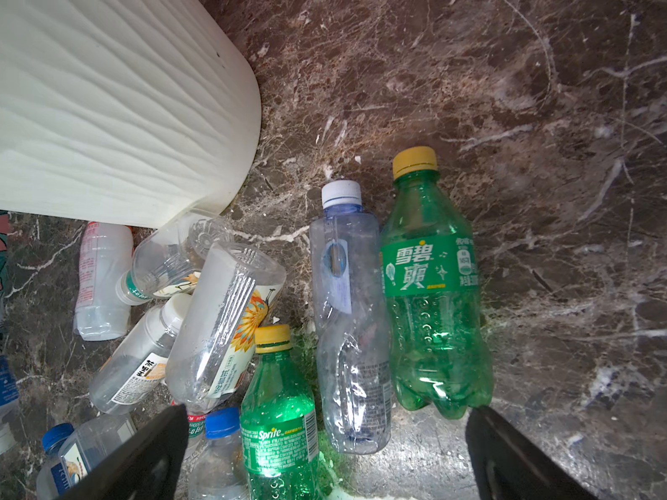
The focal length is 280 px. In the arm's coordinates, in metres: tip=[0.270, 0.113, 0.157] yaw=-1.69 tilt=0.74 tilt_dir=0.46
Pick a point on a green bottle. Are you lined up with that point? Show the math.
Green bottle: at (442, 370)
Spot straight below the gripper: (395, 362)
Error right in the picture ≈ 0.029 m
Error up in the picture ≈ -0.001 m
Picture right, in the arm's axes = (cos(yaw), sin(yaw)) = (cos(-1.69), sin(-1.69)) = (-0.119, -0.993)
Picture up, in the arm's axes = (-sin(yaw), cos(yaw)) = (0.993, -0.119)
Move = error right × picture right + error up × picture up = 0.029 × (-0.119, -0.993) + (-0.001) × (0.993, -0.119) = (-0.004, -0.029) m
Goal = tip + move = (0.270, 0.113) + (-0.004, -0.029) = (0.266, 0.084) m
Length of the move = √((-0.004)² + (-0.029)²) = 0.029 m
Lined up (within 0.02 m)? 0.029 ≥ 0.02, so no
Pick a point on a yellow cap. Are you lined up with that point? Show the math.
Yellow cap: at (414, 159)
Spot straight below the gripper: (395, 362)
Error right in the picture ≈ 0.016 m
Error up in the picture ≈ 0.127 m
Picture right, in the arm's axes = (cos(yaw), sin(yaw)) = (cos(-1.69), sin(-1.69)) = (-0.119, -0.993)
Picture up, in the arm's axes = (-sin(yaw), cos(yaw)) = (0.993, -0.119)
Move = error right × picture right + error up × picture up = 0.016 × (-0.119, -0.993) + 0.127 × (0.993, -0.119) = (0.124, -0.031) m
Goal = tip + move = (0.270, 0.113) + (0.124, -0.031) = (0.394, 0.082) m
Length of the move = √(0.124² + (-0.031)²) = 0.128 m
Lined up (within 0.02 m)? 0.128 ≥ 0.02, so no
